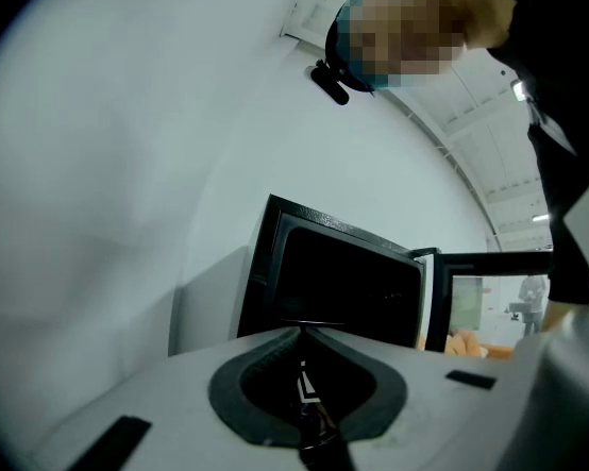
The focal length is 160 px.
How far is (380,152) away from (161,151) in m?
1.124

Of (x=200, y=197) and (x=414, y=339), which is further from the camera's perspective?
(x=200, y=197)

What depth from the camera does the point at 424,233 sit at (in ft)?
3.244

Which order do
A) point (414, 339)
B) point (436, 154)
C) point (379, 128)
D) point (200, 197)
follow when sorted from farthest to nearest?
point (436, 154) → point (379, 128) → point (200, 197) → point (414, 339)

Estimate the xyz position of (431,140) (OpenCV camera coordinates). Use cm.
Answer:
(162.1, -116.4, 141.5)

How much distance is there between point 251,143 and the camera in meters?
0.563

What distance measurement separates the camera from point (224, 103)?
0.518 metres

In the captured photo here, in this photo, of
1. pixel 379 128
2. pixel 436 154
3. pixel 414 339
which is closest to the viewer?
pixel 414 339

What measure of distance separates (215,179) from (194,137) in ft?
0.561

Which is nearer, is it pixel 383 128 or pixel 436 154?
pixel 383 128

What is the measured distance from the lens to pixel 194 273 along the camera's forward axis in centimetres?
41.4

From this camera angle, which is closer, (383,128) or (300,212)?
(300,212)

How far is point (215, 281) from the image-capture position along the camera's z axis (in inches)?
17.24

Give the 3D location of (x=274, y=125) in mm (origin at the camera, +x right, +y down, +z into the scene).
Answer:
(-86, -473, 619)

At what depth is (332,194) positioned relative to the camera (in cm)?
69.1

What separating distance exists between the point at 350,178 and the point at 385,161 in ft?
1.312

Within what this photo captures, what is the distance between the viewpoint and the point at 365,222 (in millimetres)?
750

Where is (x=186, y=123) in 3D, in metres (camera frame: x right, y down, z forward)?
(-0.374, -0.391, 0.438)

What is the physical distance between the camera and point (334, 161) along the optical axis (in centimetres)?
72.7

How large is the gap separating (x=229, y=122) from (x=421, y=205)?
1.325m

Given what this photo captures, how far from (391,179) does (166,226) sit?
1157mm

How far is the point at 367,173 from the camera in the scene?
0.814m

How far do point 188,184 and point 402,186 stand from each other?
1.181 m
